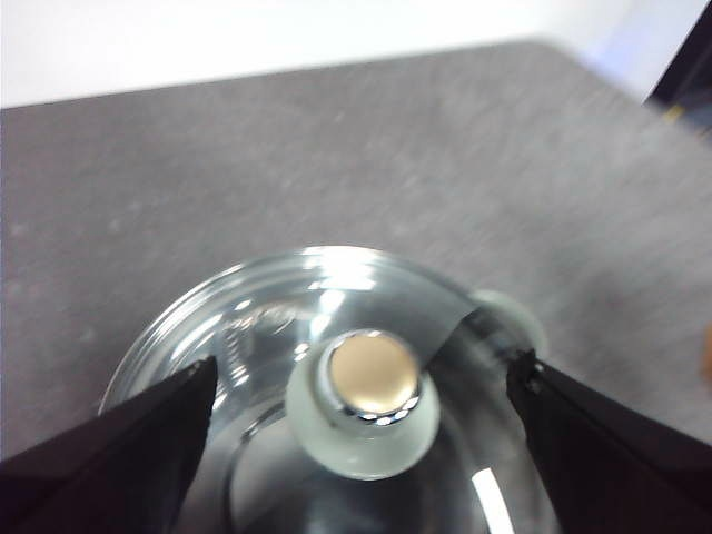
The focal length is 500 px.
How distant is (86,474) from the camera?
0.079 metres

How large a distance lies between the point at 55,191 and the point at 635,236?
64.5cm

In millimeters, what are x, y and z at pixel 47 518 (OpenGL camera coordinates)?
(-45, -35, -71)

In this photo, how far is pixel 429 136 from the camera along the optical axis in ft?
2.211

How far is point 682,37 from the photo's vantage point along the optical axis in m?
1.288

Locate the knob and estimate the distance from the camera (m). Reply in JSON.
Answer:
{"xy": [362, 406], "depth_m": 0.208}

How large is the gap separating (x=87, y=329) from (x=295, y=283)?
0.209m

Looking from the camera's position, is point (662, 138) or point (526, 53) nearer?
point (662, 138)

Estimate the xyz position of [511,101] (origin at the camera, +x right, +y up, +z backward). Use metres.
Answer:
(0.223, 0.252, -0.770)

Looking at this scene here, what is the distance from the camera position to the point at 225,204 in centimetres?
52.9

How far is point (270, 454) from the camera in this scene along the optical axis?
33.6 cm

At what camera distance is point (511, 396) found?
134 millimetres

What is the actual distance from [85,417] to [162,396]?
32.6 cm

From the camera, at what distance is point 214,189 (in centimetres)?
54.0

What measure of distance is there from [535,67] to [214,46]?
536 mm

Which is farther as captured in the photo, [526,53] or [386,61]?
[526,53]

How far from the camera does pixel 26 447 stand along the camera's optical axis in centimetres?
35.4

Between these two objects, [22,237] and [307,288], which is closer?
[307,288]
